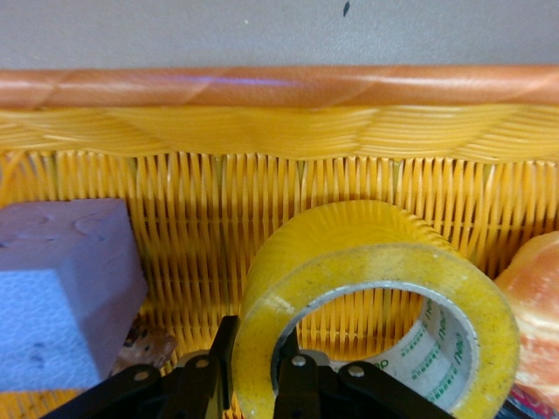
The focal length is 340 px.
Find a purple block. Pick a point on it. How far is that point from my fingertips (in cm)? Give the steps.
Where the fingertips would meet: pixel (259, 333), depth ≈ 16.4 cm
Purple block: pixel (60, 289), depth ≈ 11.8 cm
Forward = object depth − fingertip depth = 11.8 − 16.4 = -4.6 cm
Right of the fingertips ≈ -6.7 cm
Down from the fingertips ≈ -3.2 cm
Total distance = √(forward² + right² + down²) = √((-4.6)² + (-6.7)² + (-3.2)²) = 8.7 cm
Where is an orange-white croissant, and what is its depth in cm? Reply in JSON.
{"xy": [536, 306], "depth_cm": 14.9}
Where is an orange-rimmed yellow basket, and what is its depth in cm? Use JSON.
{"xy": [280, 87], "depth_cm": 9.2}
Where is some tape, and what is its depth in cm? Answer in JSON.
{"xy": [376, 262], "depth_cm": 10.9}
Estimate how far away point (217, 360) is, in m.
0.120
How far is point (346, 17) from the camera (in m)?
0.149
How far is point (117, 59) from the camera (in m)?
0.158
